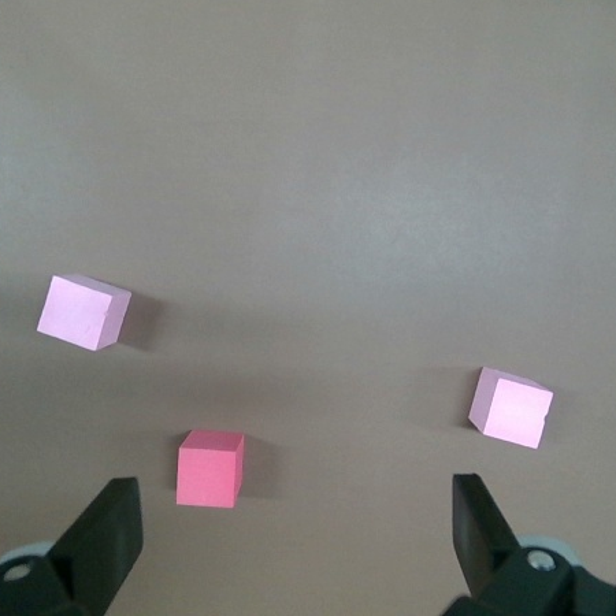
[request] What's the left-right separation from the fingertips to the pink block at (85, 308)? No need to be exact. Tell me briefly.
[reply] Estimate: 23 cm left.
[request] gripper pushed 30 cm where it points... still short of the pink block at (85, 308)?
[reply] Yep.
